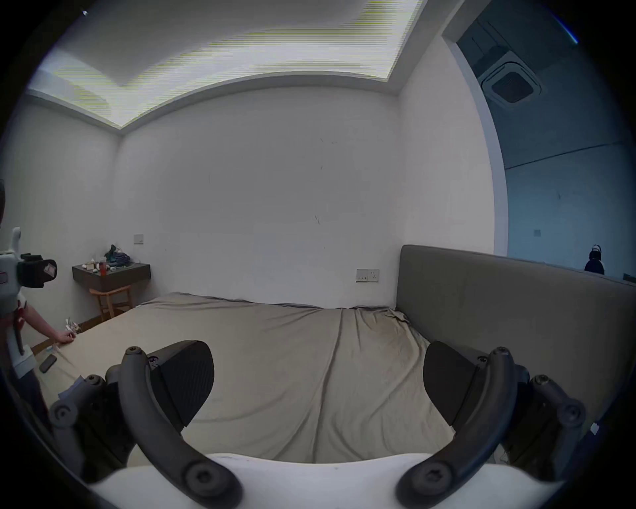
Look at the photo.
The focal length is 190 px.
Input: How much farther into the scene does the spot at pixel x=328, y=257 lie than the spot at pixel x=361, y=380?
Output: 76 cm
Input: distance from camera to the spot at pixel x=462, y=214?
Output: 73 cm
Input: Can you tell if the spot at pixel x=415, y=311 is closer to the camera than the spot at pixel x=290, y=266? Yes or no?
Output: yes
Input: Give me the depth of the spot at pixel x=420, y=406.
Output: 44 cm
Input: At what distance from the camera does the spot at pixel x=243, y=265 appear?
Output: 138 cm
